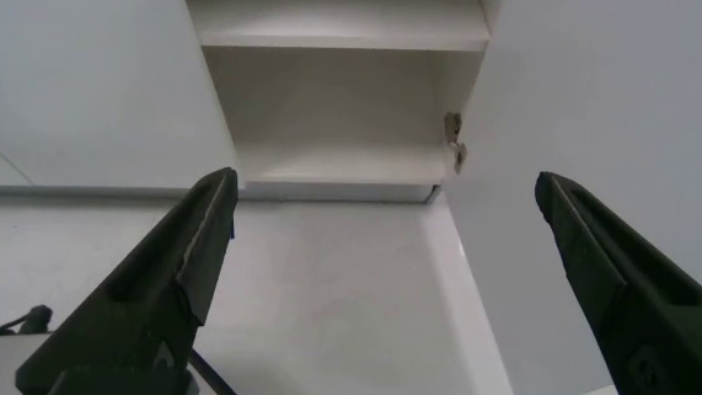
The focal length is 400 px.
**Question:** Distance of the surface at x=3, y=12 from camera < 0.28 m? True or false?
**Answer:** False

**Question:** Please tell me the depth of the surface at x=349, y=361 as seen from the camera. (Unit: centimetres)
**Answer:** 68.7 cm

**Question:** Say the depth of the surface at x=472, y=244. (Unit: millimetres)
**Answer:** 658 mm

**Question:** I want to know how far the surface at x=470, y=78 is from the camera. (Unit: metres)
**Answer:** 0.622 m

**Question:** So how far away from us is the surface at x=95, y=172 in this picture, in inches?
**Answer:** 30.8 in

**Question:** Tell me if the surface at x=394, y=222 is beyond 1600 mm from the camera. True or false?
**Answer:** False

